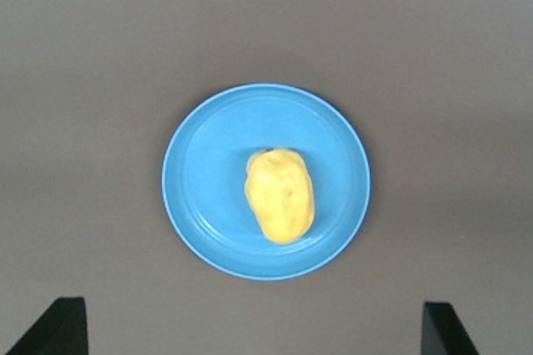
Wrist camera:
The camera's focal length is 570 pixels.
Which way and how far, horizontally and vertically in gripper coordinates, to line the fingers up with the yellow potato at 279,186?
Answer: 0.002 metres to the left; 0.051 metres down.
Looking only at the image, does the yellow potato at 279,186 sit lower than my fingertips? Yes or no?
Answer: No.
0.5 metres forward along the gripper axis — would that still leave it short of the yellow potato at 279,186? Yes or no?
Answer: No.
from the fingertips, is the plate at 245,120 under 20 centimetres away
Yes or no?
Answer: No.
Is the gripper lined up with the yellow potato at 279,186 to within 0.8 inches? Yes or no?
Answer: No.
